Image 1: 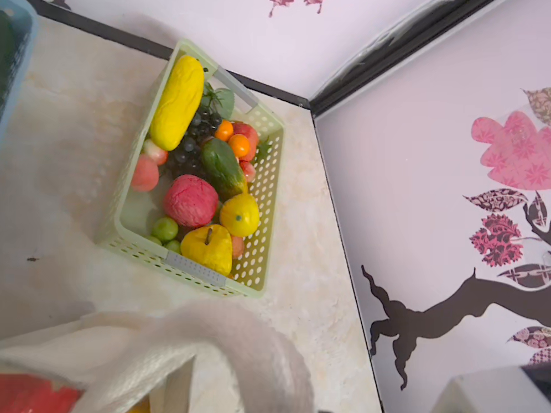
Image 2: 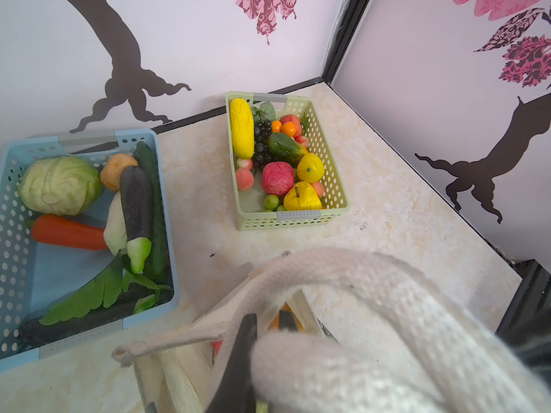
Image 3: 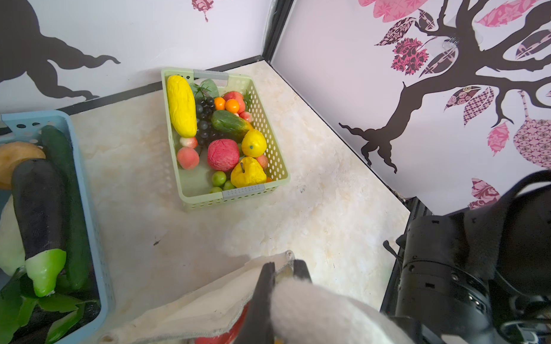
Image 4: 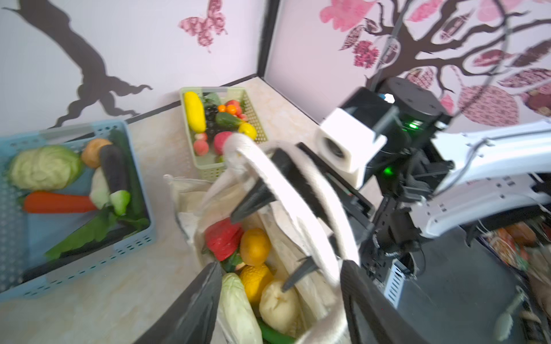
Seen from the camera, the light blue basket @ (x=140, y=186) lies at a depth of 397 mm.
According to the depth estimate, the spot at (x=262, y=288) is 358 mm from the camera.
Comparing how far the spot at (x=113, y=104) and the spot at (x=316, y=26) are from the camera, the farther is the spot at (x=316, y=26).
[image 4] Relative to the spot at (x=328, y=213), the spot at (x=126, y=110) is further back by 423 mm.
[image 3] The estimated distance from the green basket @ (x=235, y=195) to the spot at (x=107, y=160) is 251 mm.
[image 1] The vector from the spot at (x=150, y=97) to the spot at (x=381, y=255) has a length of 545 mm.
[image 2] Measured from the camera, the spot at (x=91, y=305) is 263 mm away.
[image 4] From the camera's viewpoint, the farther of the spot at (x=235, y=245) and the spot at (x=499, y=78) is the spot at (x=499, y=78).
